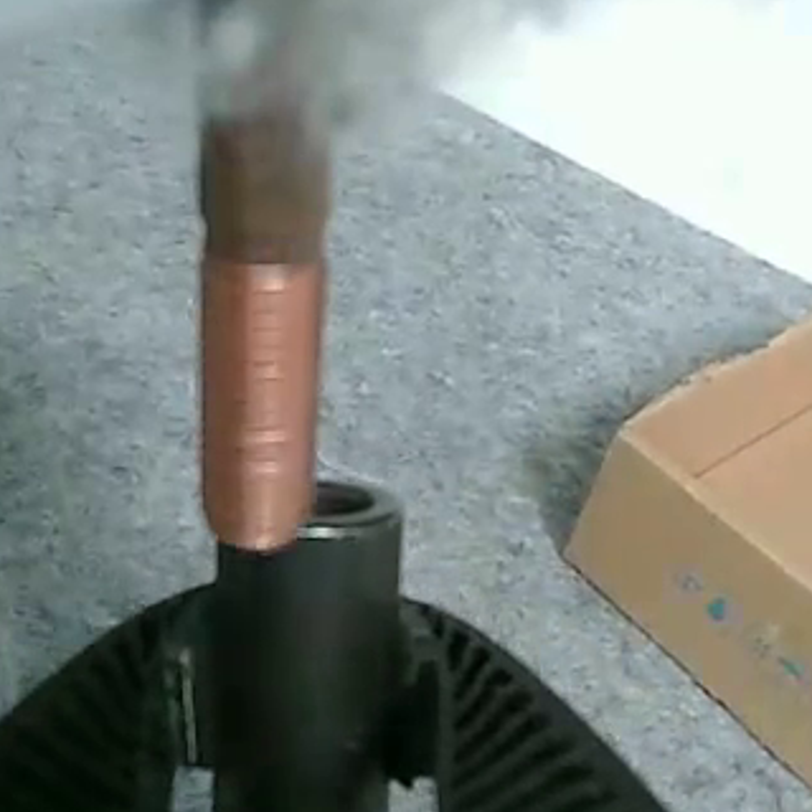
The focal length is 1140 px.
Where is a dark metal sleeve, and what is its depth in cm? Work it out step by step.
Location: (300, 617)
Opposite edges: (201, 674), (402, 674)
Size in the image = 402 - 201 = 201 px
Physical size ~ 2.0 cm
Depth = focal length * physical size / size in the image = 1140 * 2.0 / 201 = 11.3 cm
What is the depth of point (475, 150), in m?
0.509
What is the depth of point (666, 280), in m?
0.454
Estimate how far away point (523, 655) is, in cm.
29.5
